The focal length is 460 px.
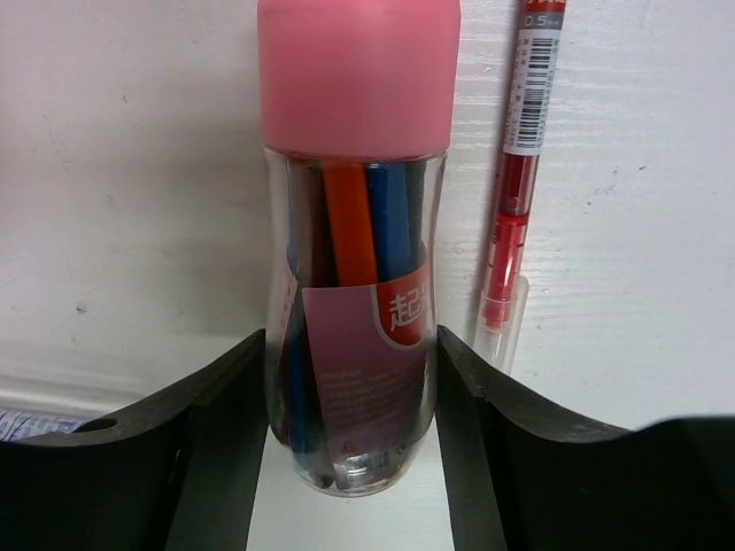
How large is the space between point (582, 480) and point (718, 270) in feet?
0.442

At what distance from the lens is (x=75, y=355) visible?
0.156m

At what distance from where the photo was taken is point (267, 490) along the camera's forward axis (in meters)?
0.190

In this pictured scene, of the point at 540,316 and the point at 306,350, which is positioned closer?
the point at 306,350

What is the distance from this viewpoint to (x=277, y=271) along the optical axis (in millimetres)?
114

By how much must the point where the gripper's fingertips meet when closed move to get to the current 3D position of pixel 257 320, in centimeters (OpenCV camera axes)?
(-3.2, -0.5, 0.2)

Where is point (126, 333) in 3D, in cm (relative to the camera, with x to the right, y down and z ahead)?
(-8.2, 1.9, 15.3)

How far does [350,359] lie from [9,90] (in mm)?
113

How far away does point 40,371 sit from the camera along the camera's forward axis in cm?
15.9

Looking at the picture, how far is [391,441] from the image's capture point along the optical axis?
121 millimetres

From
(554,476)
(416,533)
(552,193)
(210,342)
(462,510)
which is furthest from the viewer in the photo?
(416,533)

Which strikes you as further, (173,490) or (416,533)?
(416,533)

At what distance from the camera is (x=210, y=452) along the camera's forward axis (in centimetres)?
8.7

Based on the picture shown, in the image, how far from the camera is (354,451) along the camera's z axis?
119mm

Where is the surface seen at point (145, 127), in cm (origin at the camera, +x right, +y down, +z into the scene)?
(-6.1, -4.1, 12.2)

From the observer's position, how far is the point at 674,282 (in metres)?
0.148

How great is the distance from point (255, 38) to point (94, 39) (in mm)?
40

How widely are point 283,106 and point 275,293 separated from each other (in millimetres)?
45

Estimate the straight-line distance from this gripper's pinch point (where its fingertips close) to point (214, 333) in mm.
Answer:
48

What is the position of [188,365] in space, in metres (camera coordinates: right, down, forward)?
(-0.064, 0.031, 0.159)

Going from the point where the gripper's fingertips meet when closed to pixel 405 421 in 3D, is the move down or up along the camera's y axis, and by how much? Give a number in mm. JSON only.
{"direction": "down", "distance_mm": 19}

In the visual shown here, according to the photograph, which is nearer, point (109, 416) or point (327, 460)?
point (109, 416)

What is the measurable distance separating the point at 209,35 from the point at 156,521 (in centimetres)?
10.8

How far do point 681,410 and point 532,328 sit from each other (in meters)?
0.076

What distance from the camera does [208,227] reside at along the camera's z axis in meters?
0.136

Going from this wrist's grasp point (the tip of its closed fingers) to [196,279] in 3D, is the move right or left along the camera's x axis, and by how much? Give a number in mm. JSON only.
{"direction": "left", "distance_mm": 50}

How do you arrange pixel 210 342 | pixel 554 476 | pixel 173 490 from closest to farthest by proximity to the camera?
1. pixel 554 476
2. pixel 173 490
3. pixel 210 342
